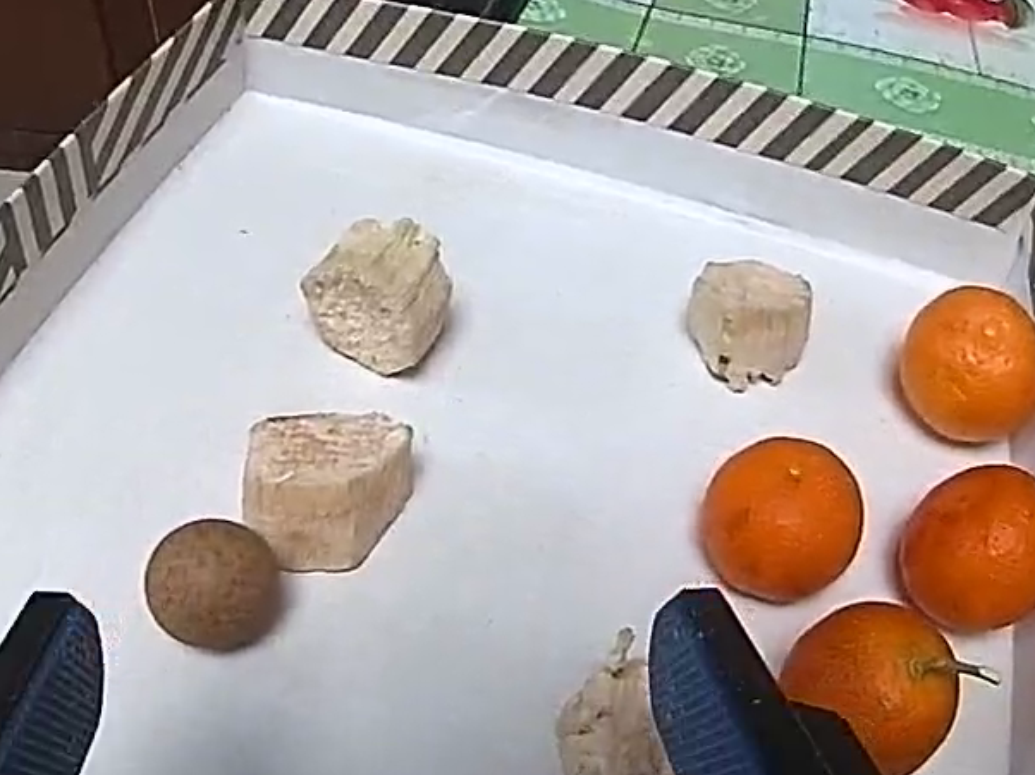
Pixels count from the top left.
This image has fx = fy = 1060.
Prompt: Is the small round brown fruit seen at (215,583) too wide to be grasped by fingers that can open only to 2.3 inches?
Response: nope

Prompt: To get the small round brown fruit seen at (215,583) to the horizontal middle of the wrist-camera image, which way does it need to be moved sideways?
Response: right

